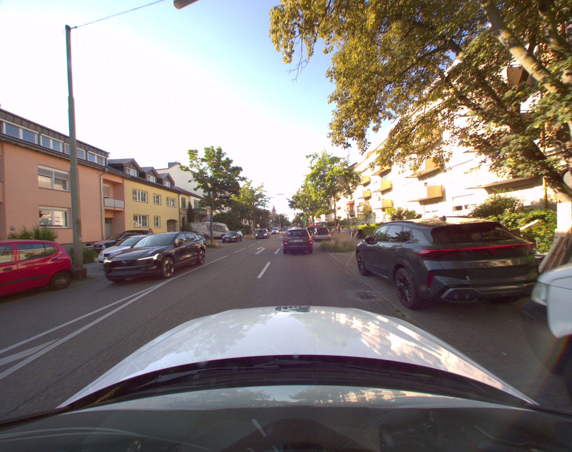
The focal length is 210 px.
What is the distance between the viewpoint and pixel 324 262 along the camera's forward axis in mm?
9219

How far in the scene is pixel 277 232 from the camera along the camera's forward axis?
55.1m

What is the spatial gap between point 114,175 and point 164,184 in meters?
10.4

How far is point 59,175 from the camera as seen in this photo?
17.2 meters

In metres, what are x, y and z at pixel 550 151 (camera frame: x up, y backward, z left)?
(3.88, -11.56, -14.06)

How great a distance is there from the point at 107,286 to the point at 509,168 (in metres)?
12.1

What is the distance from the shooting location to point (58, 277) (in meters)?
6.38

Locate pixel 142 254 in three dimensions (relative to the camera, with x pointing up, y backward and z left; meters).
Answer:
(-0.95, -7.02, 4.86)

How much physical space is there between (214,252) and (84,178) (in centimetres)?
1484

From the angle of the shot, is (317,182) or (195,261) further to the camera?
(317,182)

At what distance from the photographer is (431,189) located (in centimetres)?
2025

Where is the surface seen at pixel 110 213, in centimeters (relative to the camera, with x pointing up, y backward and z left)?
(117, -2305, 1937)

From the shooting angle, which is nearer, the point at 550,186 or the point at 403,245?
the point at 403,245

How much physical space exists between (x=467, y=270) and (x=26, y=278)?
9.83 metres

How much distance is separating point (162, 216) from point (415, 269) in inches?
1326

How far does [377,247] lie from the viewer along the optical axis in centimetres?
502

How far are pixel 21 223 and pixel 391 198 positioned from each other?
1458 inches

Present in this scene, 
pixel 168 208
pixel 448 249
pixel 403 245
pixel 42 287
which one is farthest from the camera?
pixel 168 208

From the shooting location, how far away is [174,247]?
7746 mm

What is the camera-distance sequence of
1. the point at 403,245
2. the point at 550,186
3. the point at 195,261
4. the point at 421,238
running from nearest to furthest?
the point at 421,238 < the point at 403,245 < the point at 550,186 < the point at 195,261

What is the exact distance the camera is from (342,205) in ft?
195

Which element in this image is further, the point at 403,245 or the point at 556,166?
the point at 556,166

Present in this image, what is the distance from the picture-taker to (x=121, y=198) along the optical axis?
23.5m
